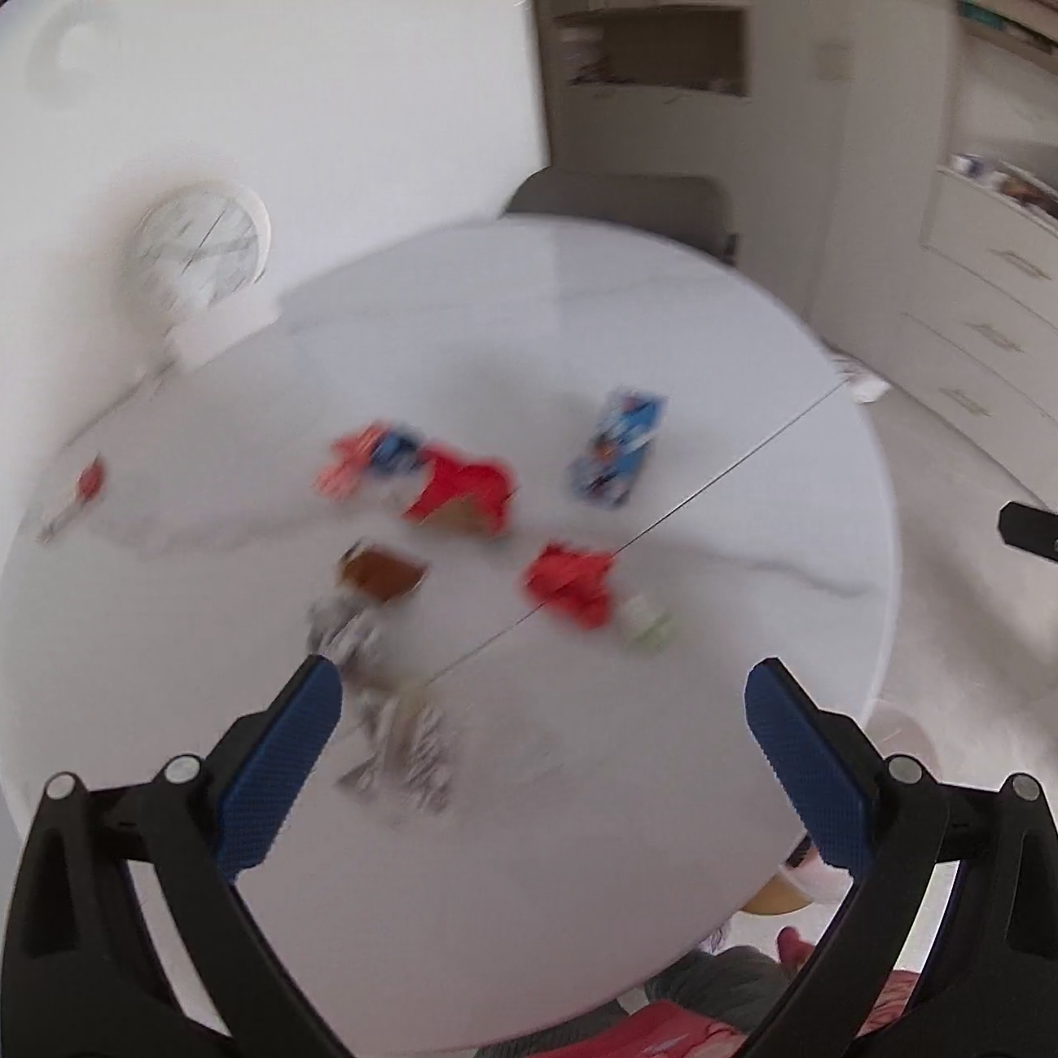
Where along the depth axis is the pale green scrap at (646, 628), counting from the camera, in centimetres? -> ~33.6 cm
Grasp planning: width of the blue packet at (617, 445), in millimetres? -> ~48 mm
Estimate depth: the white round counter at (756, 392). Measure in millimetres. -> ~478 mm
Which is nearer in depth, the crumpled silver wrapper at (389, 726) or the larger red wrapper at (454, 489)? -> the crumpled silver wrapper
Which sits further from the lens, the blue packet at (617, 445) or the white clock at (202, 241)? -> the white clock
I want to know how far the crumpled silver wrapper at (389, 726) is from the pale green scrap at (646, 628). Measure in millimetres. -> ~187 mm
